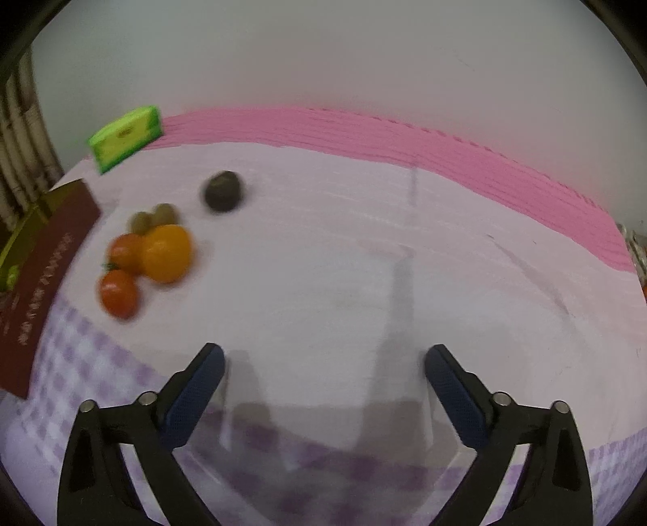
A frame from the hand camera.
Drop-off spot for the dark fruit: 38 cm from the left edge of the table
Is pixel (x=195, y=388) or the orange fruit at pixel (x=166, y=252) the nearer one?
pixel (x=195, y=388)

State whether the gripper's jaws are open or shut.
They are open.

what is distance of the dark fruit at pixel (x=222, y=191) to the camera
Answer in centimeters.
17.1

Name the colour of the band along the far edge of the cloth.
The band along the far edge is pink.

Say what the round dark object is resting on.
The round dark object is resting on a cloth-covered surface.

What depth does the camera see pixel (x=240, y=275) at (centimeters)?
14.8

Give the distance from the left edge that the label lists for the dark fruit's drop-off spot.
38 cm

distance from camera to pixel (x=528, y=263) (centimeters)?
16.1

